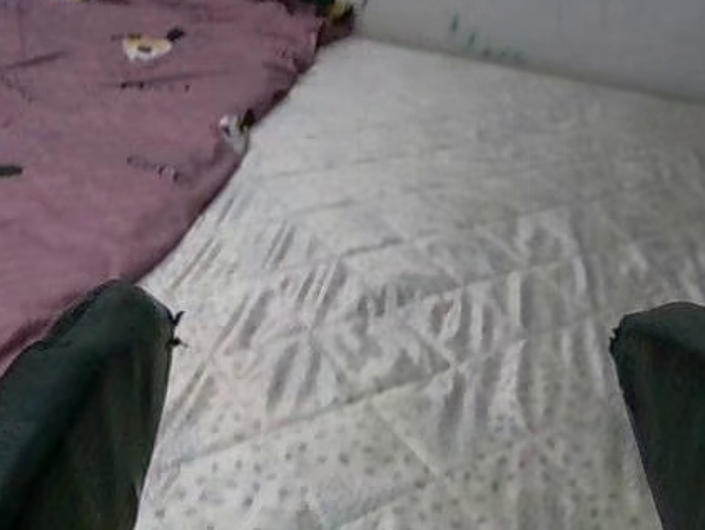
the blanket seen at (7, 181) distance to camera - 76.5 centimetres
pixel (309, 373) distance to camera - 59.9 centimetres
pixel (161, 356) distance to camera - 9.4 centimetres
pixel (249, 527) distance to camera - 46.6 centimetres
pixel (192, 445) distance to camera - 51.8 centimetres
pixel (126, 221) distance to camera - 72.0 centimetres
